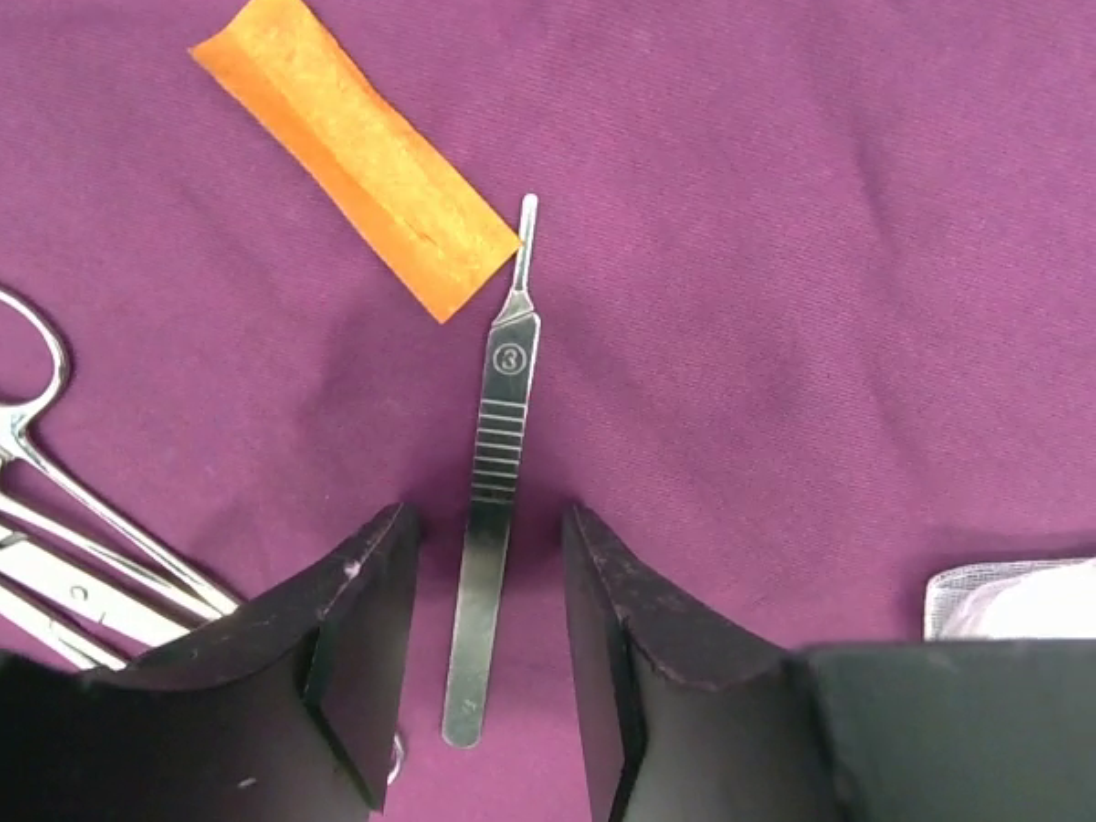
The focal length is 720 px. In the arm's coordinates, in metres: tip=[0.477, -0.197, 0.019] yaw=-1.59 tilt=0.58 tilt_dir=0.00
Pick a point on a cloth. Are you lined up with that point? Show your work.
Cloth: at (813, 265)
Going straight down, the gripper lands at: (488, 517)
Error right in the image ≈ 0.060 m
Error up in the image ≈ 0.051 m
Image right, in the arm's axes = (cos(yaw), sin(yaw)) = (cos(-1.59), sin(-1.59)) = (-0.019, -1.000)
Image up, in the arm's axes = (-sin(yaw), cos(yaw)) = (1.000, -0.019)
Move = error right · image right + error up · image up = 0.060 · (-0.019, -1.000) + 0.051 · (1.000, -0.019) = (0.050, -0.061) m
Target = tip + move = (0.477, -0.197) + (0.050, -0.061) = (0.527, -0.258) m
Distance to move = √(0.050² + (-0.061)²) = 0.079 m
Lined up (within 0.02 m)? 0.079 ≥ 0.02, so no
